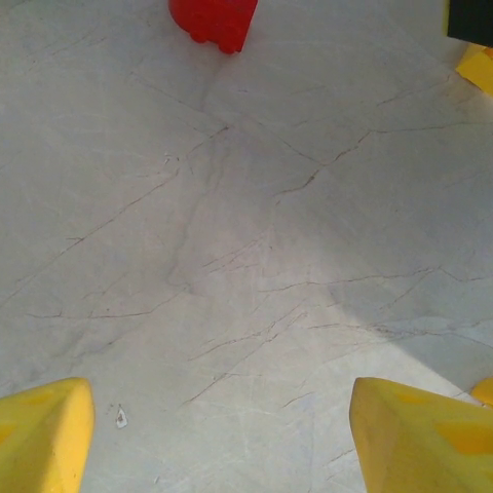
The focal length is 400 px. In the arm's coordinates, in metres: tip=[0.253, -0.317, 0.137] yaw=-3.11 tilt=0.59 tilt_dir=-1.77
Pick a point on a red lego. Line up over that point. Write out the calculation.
Red lego: pixel (217, 21)
Going straight down, the gripper lands at: (186, 342)
Error right in the picture ~ 0.013 m
Error up in the picture ~ 0.158 m
Picture right, in the arm's axes = (cos(yaw), sin(yaw)) = (cos(-3.11), sin(-3.11)) = (-1.000, -0.032)
Picture up, in the arm's axes = (-sin(yaw), cos(yaw)) = (0.032, -1.000)
Move = error right * picture right + error up * picture up = 0.013 * (-1.000, -0.032) + 0.158 * (0.032, -1.000) = (-0.008, -0.158) m
Target = tip + move = (0.253, -0.317) + (-0.008, -0.158) = (0.245, -0.475) m
Length of the move = sqrt((-0.008)**2 + (-0.158)**2) = 0.158 m
Lined up before the move (within 0.02 m)? 0.158 >= 0.02, so no
